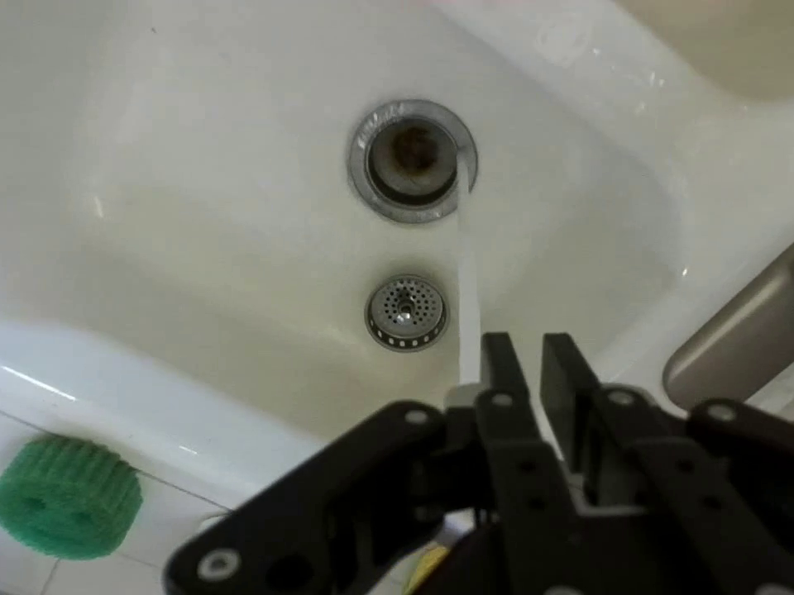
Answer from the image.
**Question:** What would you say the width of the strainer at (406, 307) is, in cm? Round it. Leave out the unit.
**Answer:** 8

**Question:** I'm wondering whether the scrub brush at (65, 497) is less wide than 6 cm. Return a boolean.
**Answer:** false

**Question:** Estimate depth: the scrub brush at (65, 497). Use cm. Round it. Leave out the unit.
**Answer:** 44

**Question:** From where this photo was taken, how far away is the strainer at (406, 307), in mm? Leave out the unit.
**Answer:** 609

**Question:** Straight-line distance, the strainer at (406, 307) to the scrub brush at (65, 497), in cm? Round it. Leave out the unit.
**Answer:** 33

